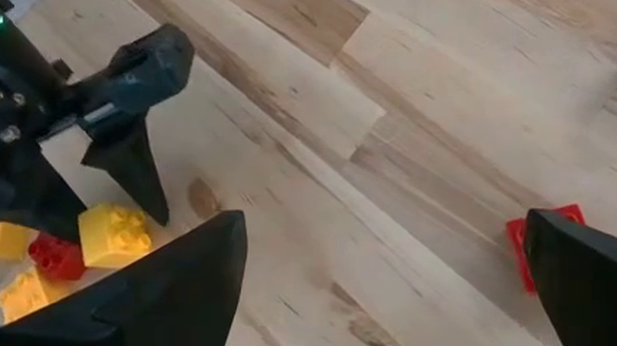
Question: Give the horizontal direction the yellow block at (114,226) has to move in to be centred in the image.
Answer: right

Question: Does moving the gripper forward 6 centimetres result in the fingertips stopping short of the yellow block at (114,226)?
Answer: Yes.

